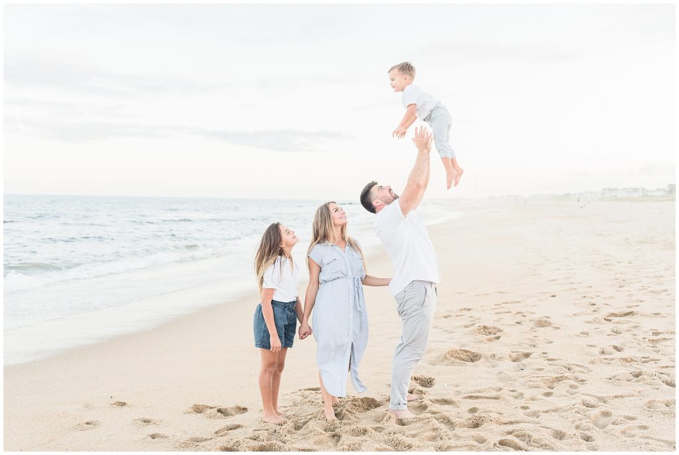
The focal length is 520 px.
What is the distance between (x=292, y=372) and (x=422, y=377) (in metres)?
1.34

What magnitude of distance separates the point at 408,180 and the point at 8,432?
368 cm

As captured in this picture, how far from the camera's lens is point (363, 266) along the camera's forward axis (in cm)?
415

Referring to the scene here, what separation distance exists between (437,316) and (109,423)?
440 cm

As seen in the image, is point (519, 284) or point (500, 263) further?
point (500, 263)

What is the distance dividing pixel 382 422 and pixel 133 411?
2126mm

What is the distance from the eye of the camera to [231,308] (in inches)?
332

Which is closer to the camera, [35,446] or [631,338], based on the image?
[35,446]

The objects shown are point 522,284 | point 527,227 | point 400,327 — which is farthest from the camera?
point 527,227

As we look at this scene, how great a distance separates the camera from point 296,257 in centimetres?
1438

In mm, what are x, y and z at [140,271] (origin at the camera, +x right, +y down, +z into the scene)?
(-5153, 1132, 13430)

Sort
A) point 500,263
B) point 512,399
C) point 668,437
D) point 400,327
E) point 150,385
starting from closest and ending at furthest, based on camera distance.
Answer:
point 668,437 → point 512,399 → point 150,385 → point 400,327 → point 500,263

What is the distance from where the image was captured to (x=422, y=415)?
4023 millimetres

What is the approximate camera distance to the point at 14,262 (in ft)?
46.8

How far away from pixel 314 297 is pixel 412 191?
1144 mm

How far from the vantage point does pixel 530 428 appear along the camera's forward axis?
3.71 metres

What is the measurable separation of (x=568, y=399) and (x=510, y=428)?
0.80 metres

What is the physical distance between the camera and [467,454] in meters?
3.38

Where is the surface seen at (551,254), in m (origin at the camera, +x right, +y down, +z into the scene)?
(5.07, 0.65, 12.42)

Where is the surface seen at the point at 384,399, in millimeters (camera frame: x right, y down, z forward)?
(389, 1472, 4449)

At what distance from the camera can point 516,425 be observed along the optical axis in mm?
3777

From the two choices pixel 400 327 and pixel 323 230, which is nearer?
pixel 323 230

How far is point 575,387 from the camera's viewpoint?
4441mm
